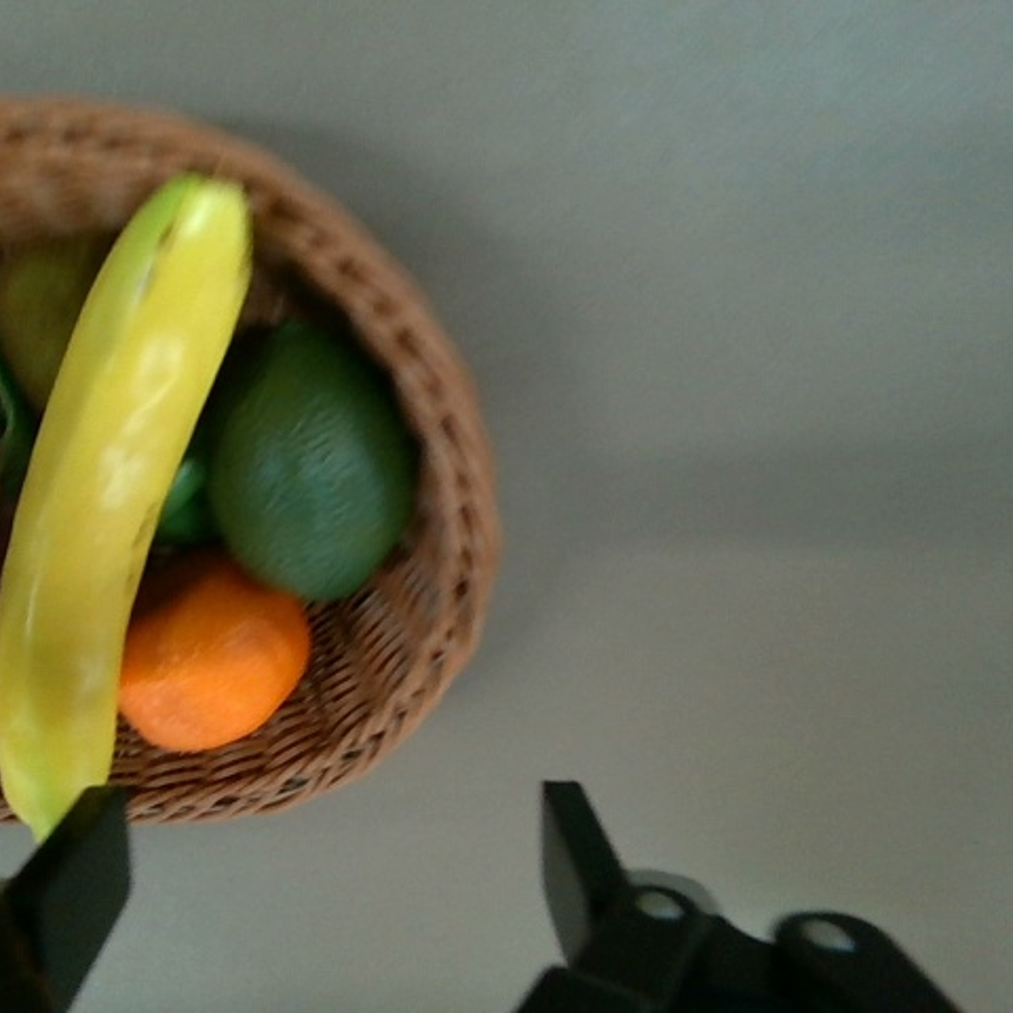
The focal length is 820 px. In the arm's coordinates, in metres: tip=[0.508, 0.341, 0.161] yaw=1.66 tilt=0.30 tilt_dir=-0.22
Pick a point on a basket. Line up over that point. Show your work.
Basket: at (414, 596)
Where the gripper would land: (380, 579)
Gap right in the image ≈ 0.010 m
Gap up in the image ≈ -0.016 m
Image right, in the arm's axes = (cos(yaw), sin(yaw)) = (cos(1.66), sin(1.66)) = (-0.089, 0.996)
Image up, in the arm's axes = (-sin(yaw), cos(yaw)) = (-0.996, -0.089)
Move = gap right · image right + gap up · image up = 0.010 · (-0.089, 0.996) + (-0.016) · (-0.996, -0.089) = (0.015, 0.011) m
New position = tip + move = (0.508, 0.341) + (0.015, 0.011) = (0.523, 0.352) m
Length of the move = √(0.015² + 0.011²) = 0.019 m
Already lined up (within 0.02 m)? 0.019 < 0.02, so yes
